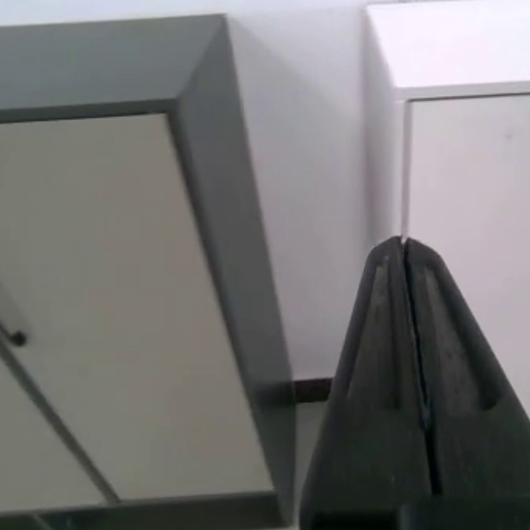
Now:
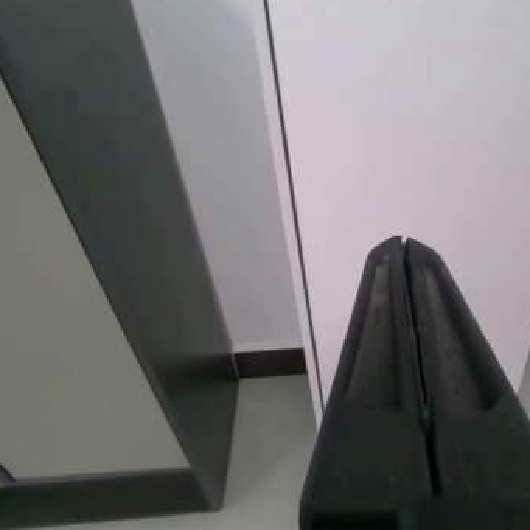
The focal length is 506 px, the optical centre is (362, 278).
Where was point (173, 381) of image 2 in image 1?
[267, 417]
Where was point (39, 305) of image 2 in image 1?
[175, 361]
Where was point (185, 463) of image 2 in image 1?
[269, 486]
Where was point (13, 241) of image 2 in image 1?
[164, 313]
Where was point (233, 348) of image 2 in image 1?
[294, 377]
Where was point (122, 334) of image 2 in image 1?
[238, 383]
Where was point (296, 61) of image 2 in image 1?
[422, 182]
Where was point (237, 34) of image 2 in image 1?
[327, 116]
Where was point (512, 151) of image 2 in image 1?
out of view
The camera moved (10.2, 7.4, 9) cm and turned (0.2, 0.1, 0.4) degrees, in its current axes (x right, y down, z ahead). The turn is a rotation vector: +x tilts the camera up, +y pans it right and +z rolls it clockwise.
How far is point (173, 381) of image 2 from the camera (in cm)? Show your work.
Same point in image 1: (267, 417)
Lens distortion: small
Corrected for the turn = (267, 417) rotated by (-0.2, -0.1, -0.4) degrees = (267, 420)
Disparity in x = 267 - 173 = 94 px
Pixels from centre = 267 - 362 = -95 px
Depth = (focal length × move right - pixels from centre × move ahead) / disparity = (506 × 10.2 - (-95) × 9) / 94 = (5161.2 - (-855)) / 94 = 6016.2 / 94 = 64.0 cm
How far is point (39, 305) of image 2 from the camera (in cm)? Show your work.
Same point in image 1: (175, 361)
Lens distortion: small
Corrected for the turn = (175, 361) rotated by (-0.2, -0.1, -0.4) degrees = (174, 364)
Disparity in x = 174 - 39 = 135 px
Pixels from centre = 174 - 362 = -188 px
Depth = (focal length × move right - pixels from centre × move ahead) / disparity = (506 × 10.2 - (-188) × 9) / 135 = (5161.2 - (-1692)) / 135 = 6853.2 / 135 = 50.8 cm
